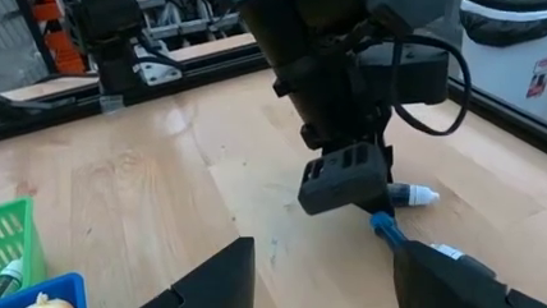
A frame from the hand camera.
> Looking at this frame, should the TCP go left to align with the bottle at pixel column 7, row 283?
yep
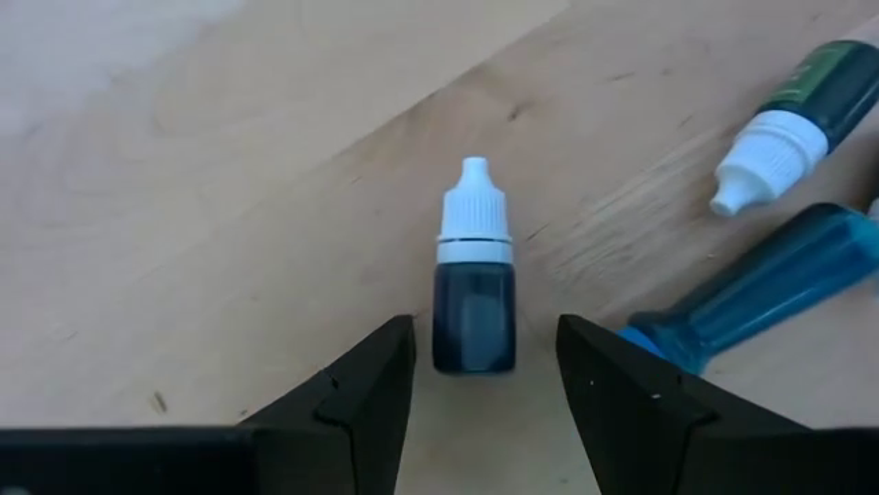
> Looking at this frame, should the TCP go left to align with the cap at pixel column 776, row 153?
nope
